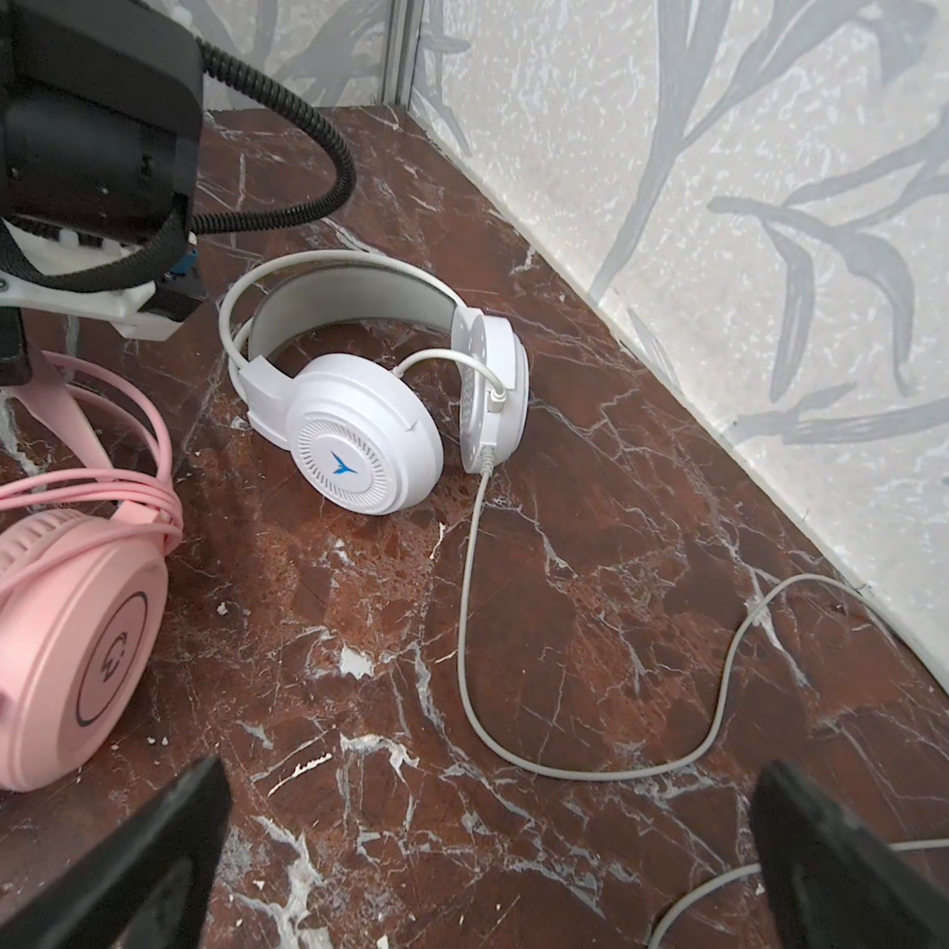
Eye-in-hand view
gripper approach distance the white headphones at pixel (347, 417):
8.0 in.
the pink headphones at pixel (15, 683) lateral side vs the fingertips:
Left.
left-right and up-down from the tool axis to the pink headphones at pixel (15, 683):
6.2 in to the left, 2.1 in down.
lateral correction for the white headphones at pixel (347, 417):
Left.
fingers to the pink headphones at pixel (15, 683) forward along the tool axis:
2.9 in.
